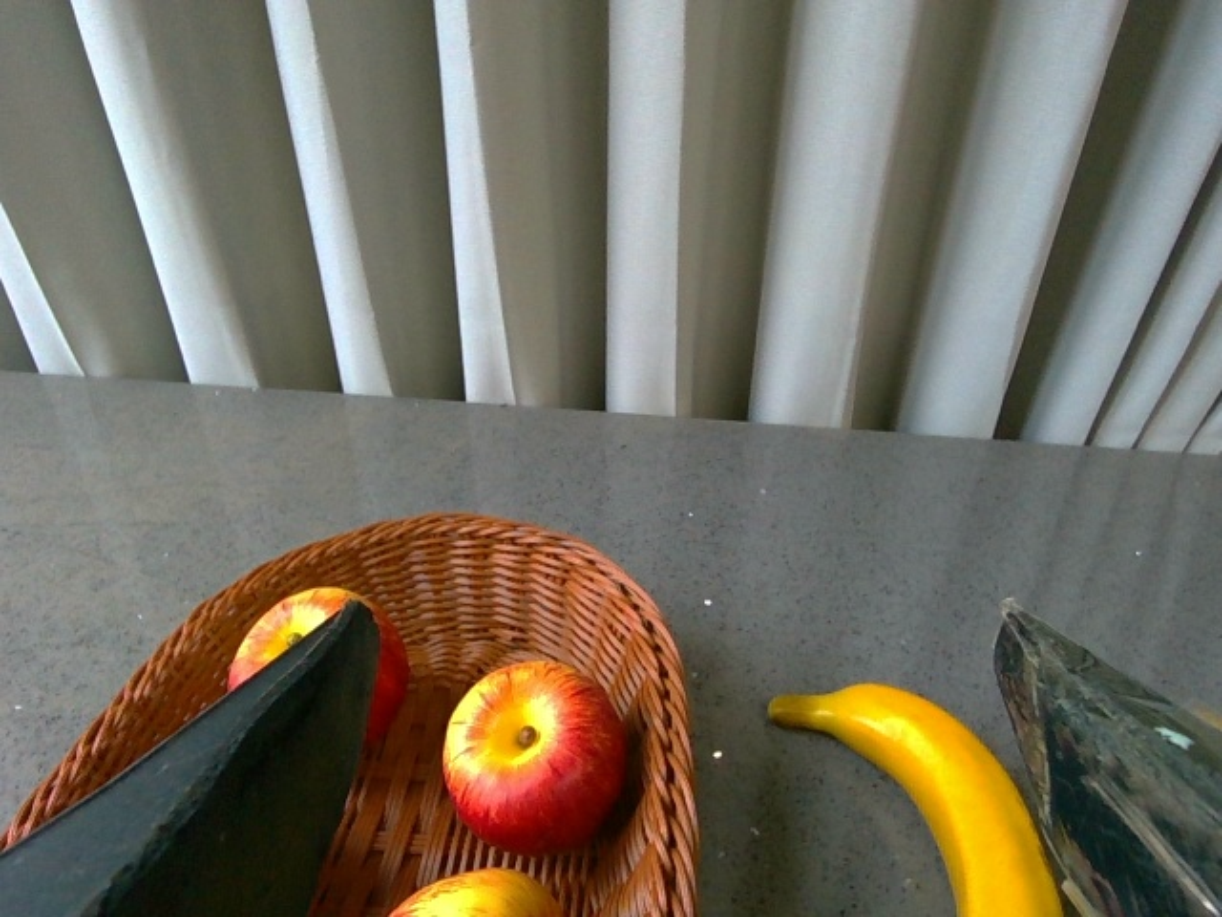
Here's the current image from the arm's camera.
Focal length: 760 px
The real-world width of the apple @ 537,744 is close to 6.8 cm.
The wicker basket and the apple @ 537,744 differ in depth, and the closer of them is the apple.
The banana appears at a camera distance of 31.3 cm.
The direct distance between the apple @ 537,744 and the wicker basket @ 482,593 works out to 14.1 cm.
